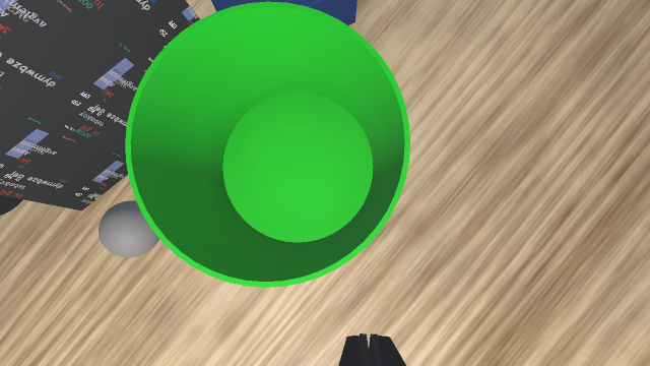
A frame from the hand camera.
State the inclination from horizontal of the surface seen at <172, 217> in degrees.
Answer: 89°
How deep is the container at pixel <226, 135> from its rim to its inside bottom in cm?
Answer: 13 centimetres
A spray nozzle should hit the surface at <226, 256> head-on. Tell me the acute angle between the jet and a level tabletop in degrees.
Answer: 1°
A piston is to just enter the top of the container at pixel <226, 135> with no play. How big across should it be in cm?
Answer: 13 centimetres
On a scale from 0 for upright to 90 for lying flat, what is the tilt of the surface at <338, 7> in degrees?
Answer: 0°
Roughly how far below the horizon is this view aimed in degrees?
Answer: 87°
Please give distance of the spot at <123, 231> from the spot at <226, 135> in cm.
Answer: 10 centimetres
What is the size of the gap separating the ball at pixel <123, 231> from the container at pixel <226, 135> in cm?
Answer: 5 centimetres
